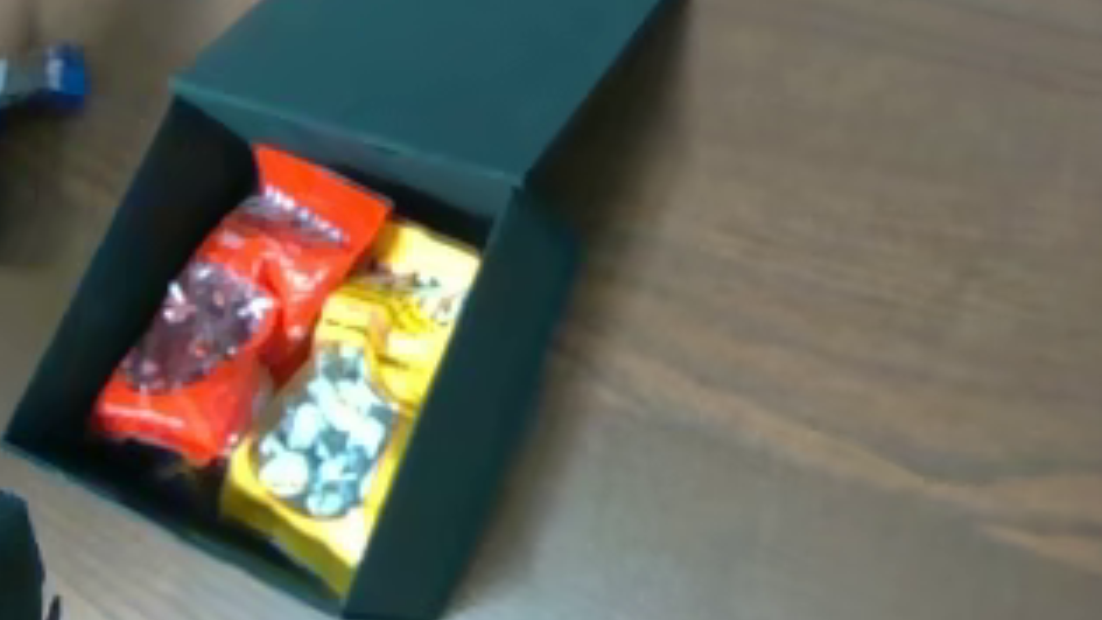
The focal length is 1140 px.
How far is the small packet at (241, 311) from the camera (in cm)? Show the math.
Real span ≈ 14.1 cm
Opposite edges: (158, 444), (330, 172)
Span in the image = sqrt((330 - 158)^2 + (444 - 172)^2) = 322 px
Distance = focal length * real span / span in the image = 1140 * 14.1 / 322 = 49.9 cm
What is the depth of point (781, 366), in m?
0.487
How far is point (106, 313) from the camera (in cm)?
53.4
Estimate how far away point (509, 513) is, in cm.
49.9
